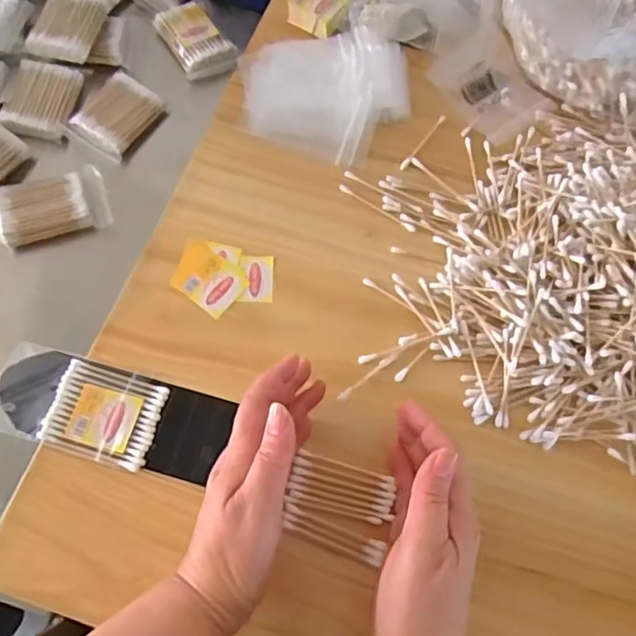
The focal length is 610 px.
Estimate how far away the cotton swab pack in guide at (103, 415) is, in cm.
42.1
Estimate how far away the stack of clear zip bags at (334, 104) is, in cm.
53.8
